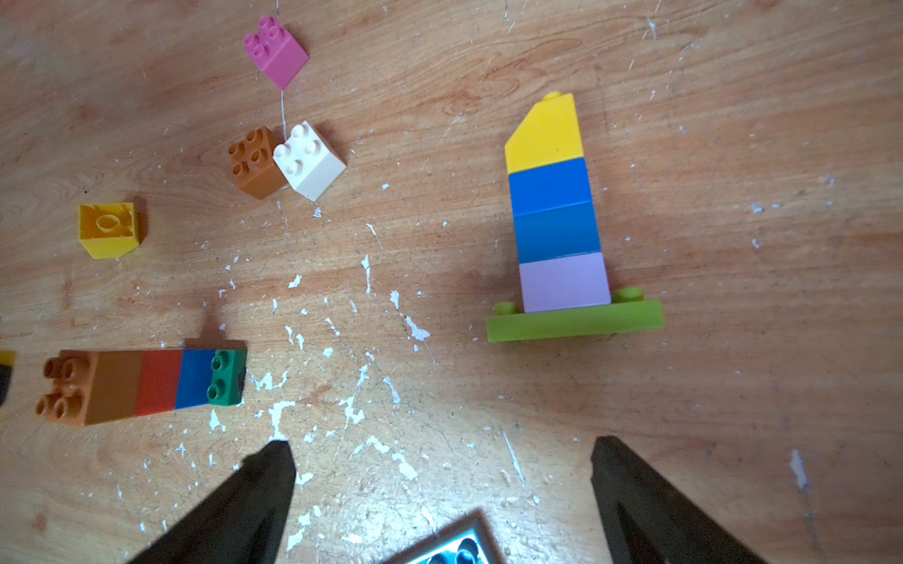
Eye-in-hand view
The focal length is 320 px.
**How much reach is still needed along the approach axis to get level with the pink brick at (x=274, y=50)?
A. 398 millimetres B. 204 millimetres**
B

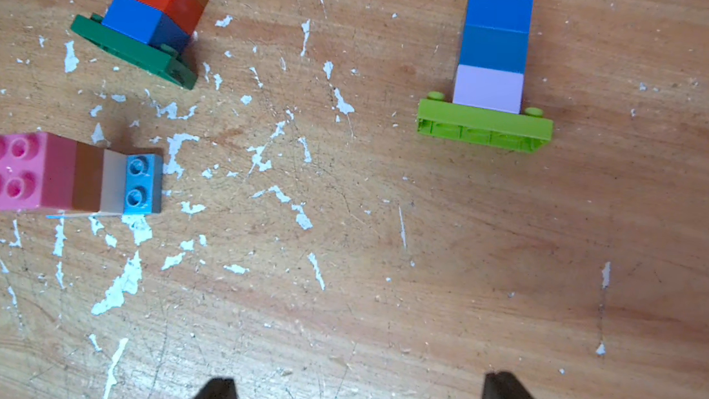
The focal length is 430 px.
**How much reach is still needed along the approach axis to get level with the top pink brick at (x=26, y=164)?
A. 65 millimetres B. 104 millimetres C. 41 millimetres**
B

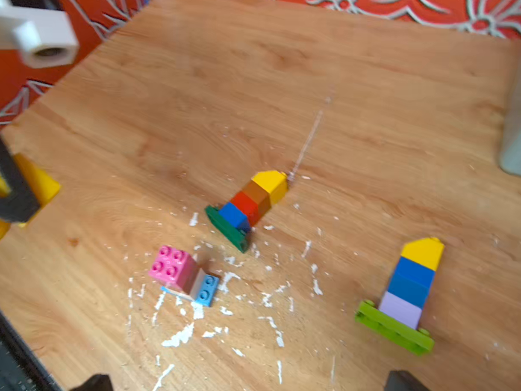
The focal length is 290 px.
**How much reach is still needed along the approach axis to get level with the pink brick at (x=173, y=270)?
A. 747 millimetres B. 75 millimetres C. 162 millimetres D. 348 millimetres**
C

